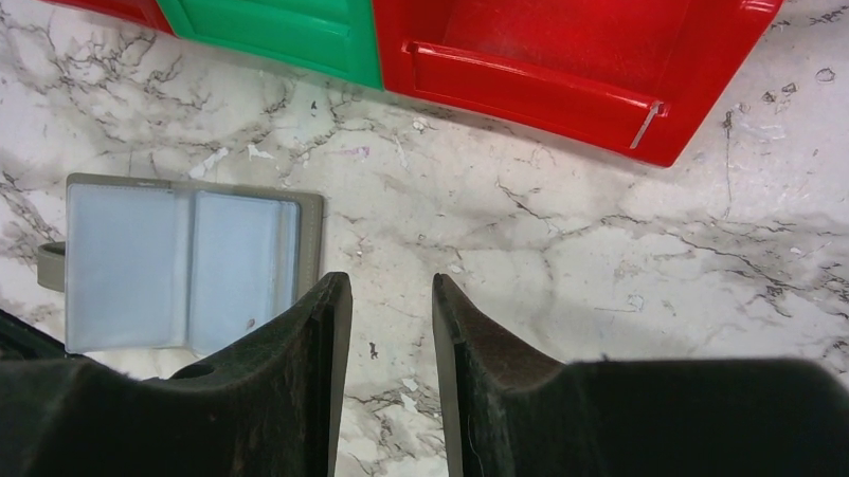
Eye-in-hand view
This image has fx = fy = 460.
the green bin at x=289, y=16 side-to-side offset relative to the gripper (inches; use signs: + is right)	-1.8
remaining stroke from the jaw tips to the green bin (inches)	4.6
